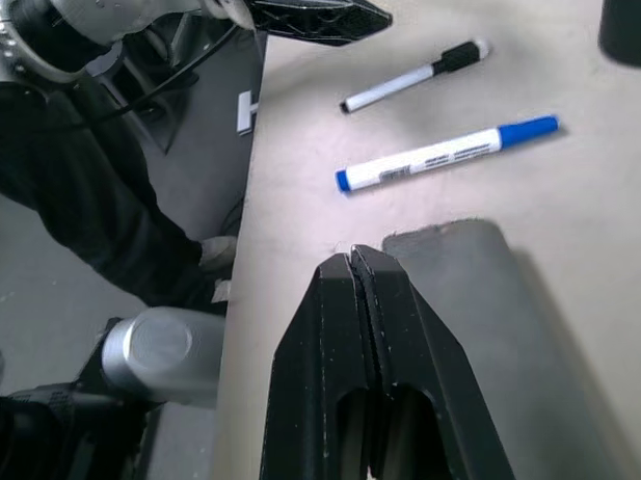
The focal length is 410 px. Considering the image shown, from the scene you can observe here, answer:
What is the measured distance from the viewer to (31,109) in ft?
0.962

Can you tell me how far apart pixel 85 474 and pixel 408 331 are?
1.198 feet

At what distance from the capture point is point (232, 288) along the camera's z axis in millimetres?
242

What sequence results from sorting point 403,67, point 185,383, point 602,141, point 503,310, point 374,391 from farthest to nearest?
point 185,383 > point 403,67 > point 602,141 > point 503,310 > point 374,391

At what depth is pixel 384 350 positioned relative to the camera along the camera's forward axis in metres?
0.065

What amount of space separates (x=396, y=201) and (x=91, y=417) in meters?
0.312

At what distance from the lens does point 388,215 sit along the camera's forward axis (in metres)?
0.235

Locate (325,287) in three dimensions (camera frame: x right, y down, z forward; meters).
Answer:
(0.001, 0.009, 0.076)

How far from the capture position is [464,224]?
18.3 cm

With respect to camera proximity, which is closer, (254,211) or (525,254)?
(525,254)

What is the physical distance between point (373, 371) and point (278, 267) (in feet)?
0.586

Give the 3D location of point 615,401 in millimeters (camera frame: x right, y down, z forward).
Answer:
(108, 59, 152)

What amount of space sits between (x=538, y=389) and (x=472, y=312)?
0.113 ft

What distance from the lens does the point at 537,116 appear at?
0.238 metres

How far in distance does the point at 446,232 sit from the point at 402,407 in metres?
0.133

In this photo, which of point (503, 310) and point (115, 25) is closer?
point (503, 310)

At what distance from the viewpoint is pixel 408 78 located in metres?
0.290

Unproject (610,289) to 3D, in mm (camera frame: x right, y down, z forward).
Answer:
(122, 21, 174)

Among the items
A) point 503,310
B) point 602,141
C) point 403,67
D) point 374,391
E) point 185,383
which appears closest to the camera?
point 374,391

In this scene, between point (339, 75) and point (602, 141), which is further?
point (339, 75)

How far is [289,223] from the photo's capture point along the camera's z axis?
0.256m

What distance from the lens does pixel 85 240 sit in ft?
2.671

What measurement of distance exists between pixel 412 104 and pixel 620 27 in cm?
11.7
